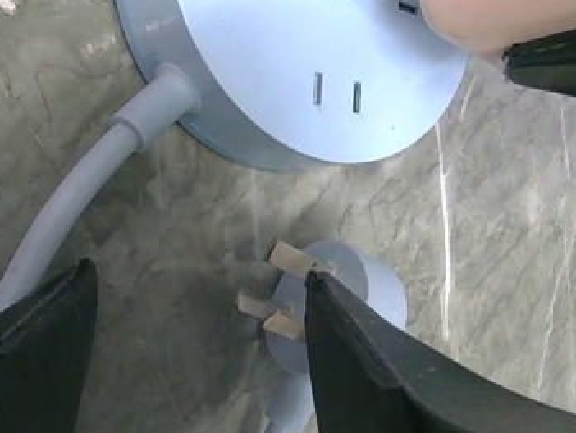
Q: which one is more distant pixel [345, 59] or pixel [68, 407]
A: Pixel [345, 59]
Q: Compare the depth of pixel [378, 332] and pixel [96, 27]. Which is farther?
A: Pixel [96, 27]
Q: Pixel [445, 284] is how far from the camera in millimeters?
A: 229 mm
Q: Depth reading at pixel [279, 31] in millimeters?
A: 147 mm
